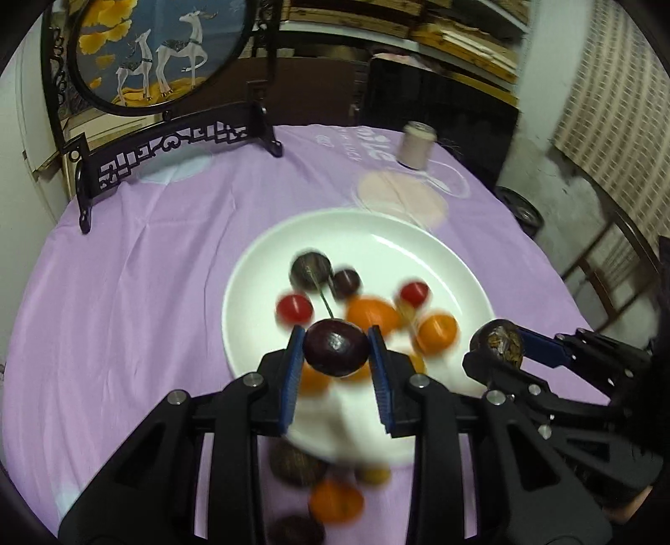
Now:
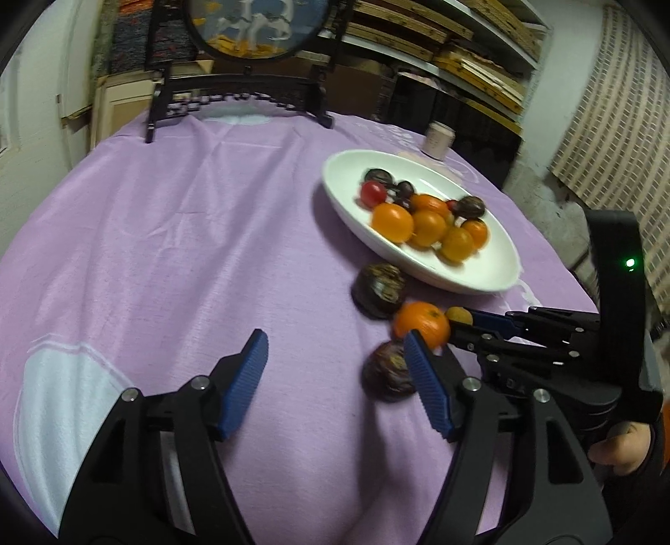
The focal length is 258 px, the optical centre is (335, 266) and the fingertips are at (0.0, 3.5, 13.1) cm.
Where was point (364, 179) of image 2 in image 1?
[290, 273]
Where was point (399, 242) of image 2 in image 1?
[324, 389]
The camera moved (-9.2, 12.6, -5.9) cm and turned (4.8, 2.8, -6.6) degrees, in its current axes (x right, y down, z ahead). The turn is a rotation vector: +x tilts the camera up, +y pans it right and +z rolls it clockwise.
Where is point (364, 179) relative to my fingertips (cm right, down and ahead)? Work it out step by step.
Match in image 1: (290, 273)
Lens distortion: small
Without the rotation = (290, 273) rotated by (-4.8, -2.8, 6.6) degrees = (275, 289)
Disparity in y = 289 - 179 = 110 px
Pixels from centre = 289 - 266 = 23 px
Depth = (focal length * move down - pixels from centre * move ahead) / disparity = (258 * 12.6 - 23 * (-5.9)) / 110 = (3250.8 - (-135.7)) / 110 = 3386.5 / 110 = 30.8 cm
Right of the camera: about 3.6 cm
Down from the camera: about -10.9 cm
Offset = (right, down, depth) - fingertips = (3.6, -10.9, 30.8) - (0.0, 3.5, 13.1) = (3.6, -14.4, 17.7) cm
Is that point where the fingertips would close? no
